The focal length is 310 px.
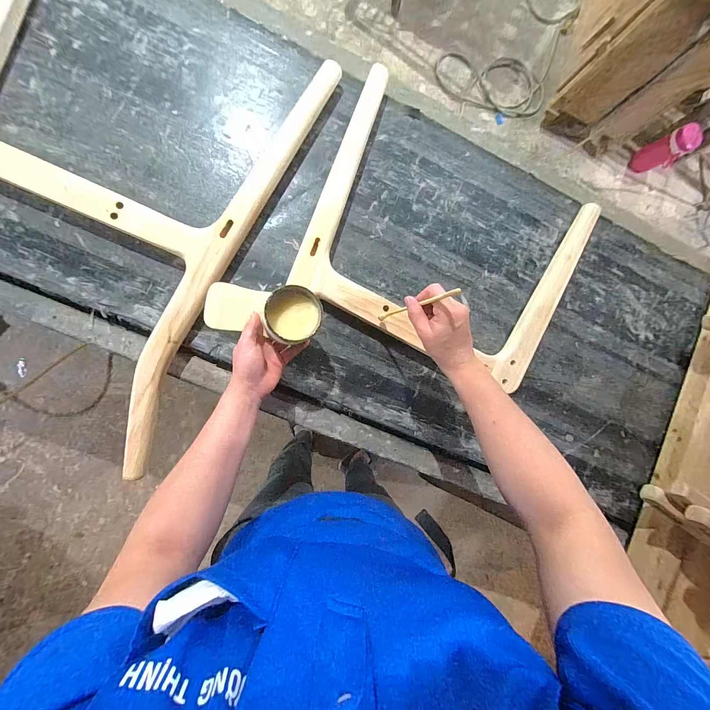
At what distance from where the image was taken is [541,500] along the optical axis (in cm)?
32.2

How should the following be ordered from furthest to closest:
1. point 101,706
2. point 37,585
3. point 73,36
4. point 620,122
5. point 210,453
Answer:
point 620,122, point 37,585, point 73,36, point 210,453, point 101,706

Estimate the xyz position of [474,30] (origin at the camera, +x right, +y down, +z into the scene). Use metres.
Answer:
(0.521, -1.411, 1.356)

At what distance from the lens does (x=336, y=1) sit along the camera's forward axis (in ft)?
4.221

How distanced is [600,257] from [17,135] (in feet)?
3.547

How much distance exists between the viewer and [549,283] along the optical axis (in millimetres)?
609

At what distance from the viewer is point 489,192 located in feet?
2.038

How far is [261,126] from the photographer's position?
0.559m

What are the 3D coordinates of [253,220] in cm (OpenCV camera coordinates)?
(-17.8, -23.7, 54.8)

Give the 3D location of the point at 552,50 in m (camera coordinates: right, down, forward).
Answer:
(0.867, -1.338, 1.369)

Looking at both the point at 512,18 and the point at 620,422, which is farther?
the point at 512,18

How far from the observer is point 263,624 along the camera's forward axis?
0.619ft

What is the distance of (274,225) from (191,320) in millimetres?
222

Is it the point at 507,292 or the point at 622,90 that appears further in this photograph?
the point at 622,90

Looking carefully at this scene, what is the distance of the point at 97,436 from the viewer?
115.4 centimetres

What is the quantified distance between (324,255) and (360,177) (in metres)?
0.177

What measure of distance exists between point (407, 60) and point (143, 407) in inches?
65.88

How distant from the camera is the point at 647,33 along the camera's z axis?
0.980 meters

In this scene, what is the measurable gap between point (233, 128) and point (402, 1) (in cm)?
137.6

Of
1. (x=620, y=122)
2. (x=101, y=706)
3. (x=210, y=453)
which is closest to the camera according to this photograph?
(x=101, y=706)

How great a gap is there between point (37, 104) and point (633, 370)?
1.212m

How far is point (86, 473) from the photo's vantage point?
44.47 inches

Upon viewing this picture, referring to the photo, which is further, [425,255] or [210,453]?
[425,255]
